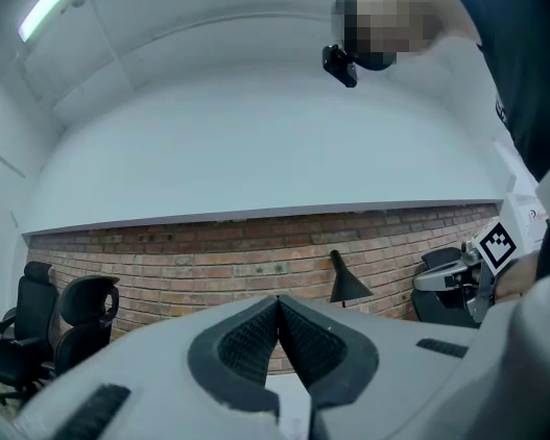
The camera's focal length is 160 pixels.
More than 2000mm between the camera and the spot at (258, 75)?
no
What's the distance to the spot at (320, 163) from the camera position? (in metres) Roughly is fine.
0.71m
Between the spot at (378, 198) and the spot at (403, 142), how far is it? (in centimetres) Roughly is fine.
58cm
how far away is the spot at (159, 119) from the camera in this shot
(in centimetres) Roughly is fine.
85cm
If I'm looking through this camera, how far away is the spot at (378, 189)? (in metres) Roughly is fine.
0.66m
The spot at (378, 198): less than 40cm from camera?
no
